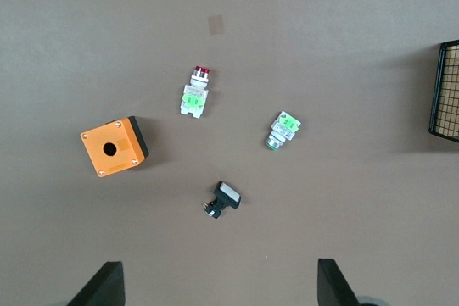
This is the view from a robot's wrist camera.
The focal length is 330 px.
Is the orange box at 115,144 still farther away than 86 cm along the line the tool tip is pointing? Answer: nope
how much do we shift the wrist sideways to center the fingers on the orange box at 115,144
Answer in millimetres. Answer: left 193 mm
